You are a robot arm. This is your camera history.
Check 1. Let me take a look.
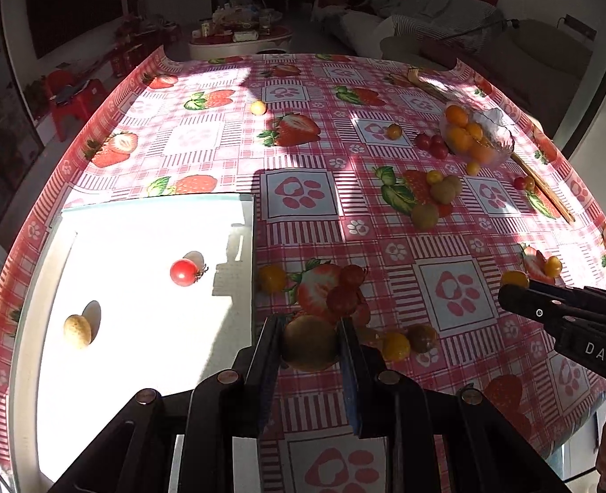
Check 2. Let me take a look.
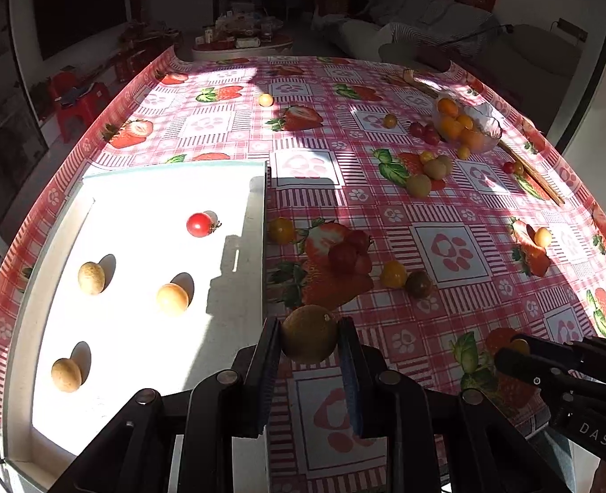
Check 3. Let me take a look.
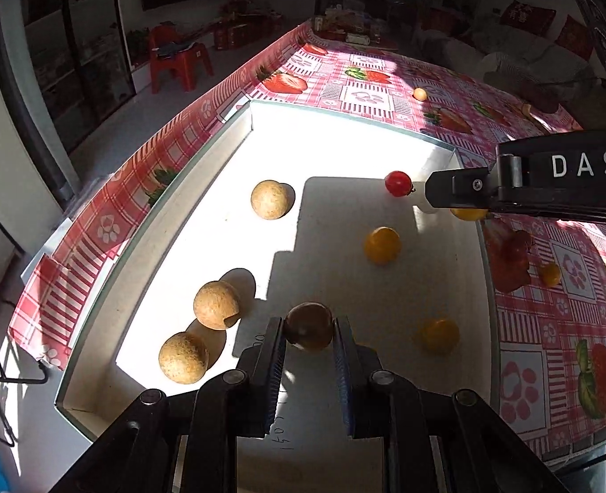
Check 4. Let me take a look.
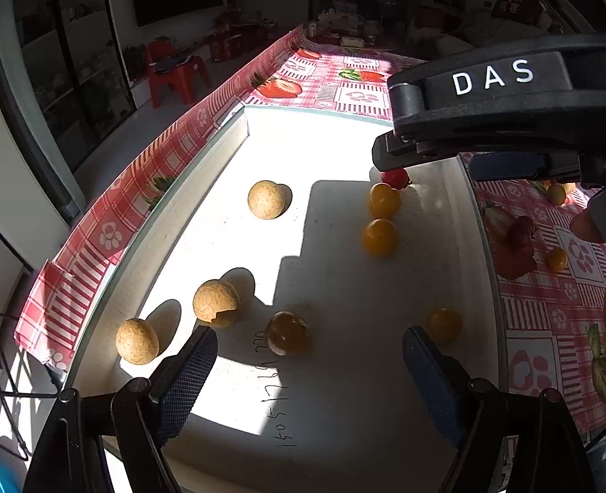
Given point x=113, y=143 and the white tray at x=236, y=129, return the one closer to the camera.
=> The white tray at x=236, y=129 is nearer.
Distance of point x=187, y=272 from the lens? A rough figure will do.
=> Approximately 0.16 meters.
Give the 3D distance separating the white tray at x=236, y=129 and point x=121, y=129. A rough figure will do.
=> approx 1.87 meters
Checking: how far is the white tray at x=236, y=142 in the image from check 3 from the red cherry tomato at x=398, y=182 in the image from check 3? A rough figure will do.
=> They're about 0.15 meters apart.
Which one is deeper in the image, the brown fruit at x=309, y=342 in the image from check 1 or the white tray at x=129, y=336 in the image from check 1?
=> The white tray is more distant.
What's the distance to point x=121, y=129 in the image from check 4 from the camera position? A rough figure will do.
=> Depth: 1.48 meters.
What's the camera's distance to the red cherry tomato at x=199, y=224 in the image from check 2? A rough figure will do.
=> Roughly 0.21 meters.
